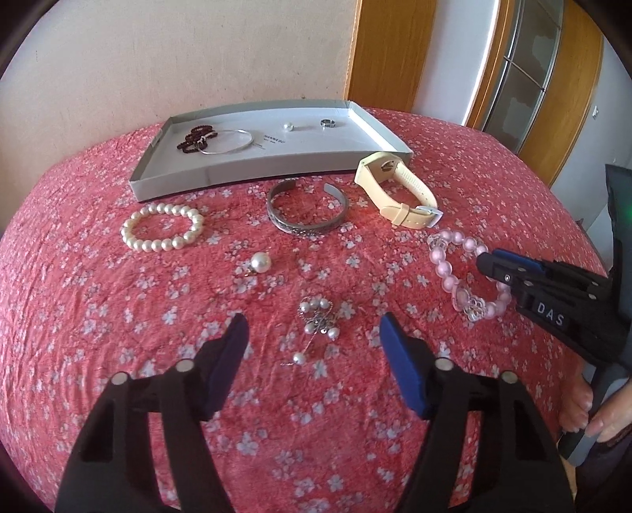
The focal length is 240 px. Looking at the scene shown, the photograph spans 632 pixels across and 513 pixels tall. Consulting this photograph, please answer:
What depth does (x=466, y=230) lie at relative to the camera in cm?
20.6

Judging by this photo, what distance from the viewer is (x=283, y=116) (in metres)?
0.326

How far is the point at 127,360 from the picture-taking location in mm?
110

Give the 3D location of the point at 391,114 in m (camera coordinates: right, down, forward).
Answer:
(0.156, -0.288, 0.407)

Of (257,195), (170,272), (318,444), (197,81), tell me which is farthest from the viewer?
(197,81)

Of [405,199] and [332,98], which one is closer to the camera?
[405,199]

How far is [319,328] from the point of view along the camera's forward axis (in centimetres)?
13.8

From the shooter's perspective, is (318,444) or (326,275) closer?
(318,444)

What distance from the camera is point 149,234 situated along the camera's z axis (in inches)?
6.81

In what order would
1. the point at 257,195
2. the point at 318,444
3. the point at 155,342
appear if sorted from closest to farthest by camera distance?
the point at 318,444
the point at 155,342
the point at 257,195

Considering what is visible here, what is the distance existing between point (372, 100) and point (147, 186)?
1.440 ft

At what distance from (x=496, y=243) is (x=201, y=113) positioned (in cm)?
42.8

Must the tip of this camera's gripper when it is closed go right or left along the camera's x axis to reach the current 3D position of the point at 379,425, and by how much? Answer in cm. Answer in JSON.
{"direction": "right", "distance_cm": 3.6}

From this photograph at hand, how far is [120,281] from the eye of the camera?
0.143 metres

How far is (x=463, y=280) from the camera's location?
0.551ft

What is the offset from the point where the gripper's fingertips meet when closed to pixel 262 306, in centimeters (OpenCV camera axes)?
(-3.1, -0.5, 1.5)

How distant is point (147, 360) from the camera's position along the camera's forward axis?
0.113 m

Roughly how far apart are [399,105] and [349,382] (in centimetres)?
52.9

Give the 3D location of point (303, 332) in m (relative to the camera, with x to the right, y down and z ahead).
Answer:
(-0.006, 0.044, 0.137)

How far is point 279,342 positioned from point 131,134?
1.541 feet

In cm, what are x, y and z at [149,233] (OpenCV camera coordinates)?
(-14.1, -2.2, 17.4)

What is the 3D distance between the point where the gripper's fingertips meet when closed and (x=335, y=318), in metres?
0.019

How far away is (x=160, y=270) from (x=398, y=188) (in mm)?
230

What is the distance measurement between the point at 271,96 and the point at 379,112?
21.0 cm

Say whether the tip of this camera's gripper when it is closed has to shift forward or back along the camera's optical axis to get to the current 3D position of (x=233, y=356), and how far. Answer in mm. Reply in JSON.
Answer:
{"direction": "back", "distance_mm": 42}

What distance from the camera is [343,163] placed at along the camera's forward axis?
226 mm
